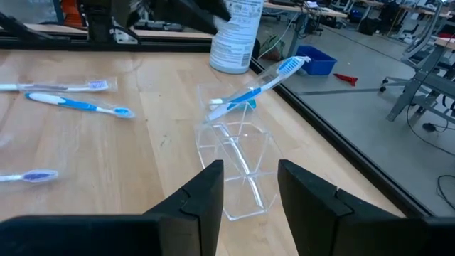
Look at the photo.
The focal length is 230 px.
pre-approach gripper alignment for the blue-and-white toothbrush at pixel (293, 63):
6 cm to the right, 3 cm up.
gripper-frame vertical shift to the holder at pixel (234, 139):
9 cm down.
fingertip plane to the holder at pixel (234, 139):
25 cm.
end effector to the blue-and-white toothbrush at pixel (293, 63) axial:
18 cm.
